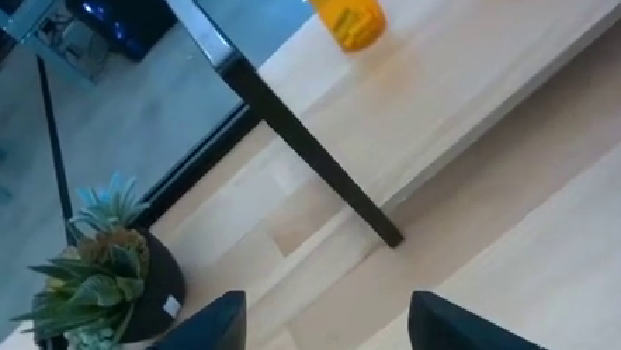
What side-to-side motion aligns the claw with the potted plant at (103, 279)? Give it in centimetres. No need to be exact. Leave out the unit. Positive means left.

+14

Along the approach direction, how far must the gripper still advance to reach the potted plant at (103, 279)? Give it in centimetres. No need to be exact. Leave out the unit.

20

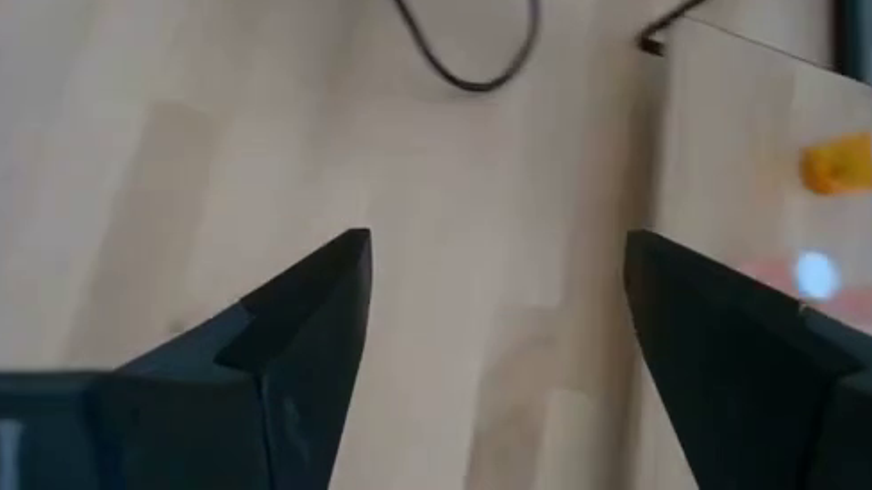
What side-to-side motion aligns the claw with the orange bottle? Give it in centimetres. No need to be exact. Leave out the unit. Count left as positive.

-27

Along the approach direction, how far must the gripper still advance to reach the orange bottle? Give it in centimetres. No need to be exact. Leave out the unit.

27

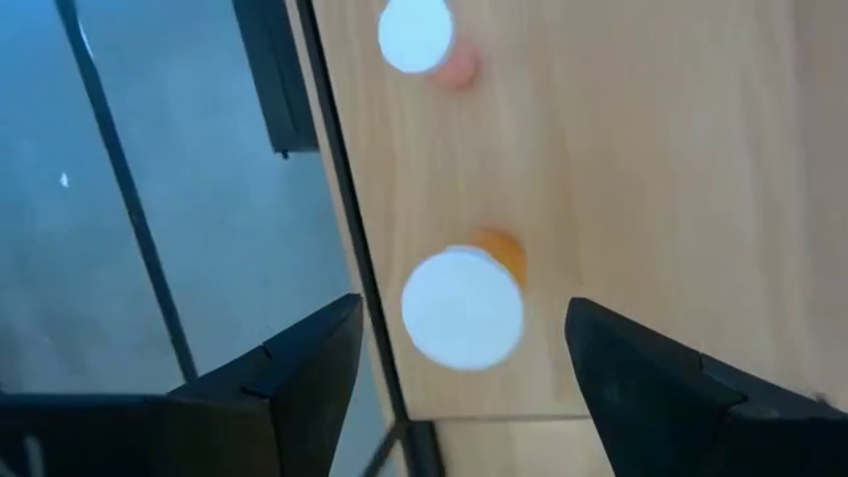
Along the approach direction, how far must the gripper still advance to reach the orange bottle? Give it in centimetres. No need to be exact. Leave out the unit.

4

